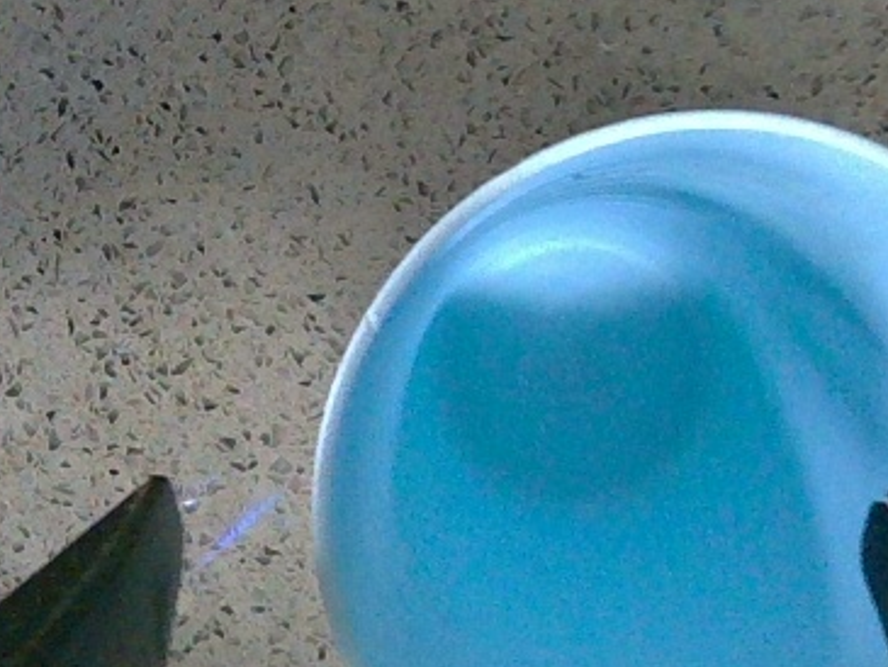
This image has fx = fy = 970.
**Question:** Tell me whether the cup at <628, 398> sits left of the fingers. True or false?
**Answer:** False

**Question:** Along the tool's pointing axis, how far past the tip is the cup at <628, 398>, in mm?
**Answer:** 66mm.

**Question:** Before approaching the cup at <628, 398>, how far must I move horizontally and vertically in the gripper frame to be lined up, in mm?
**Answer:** Right: 27mm / down: 31mm.

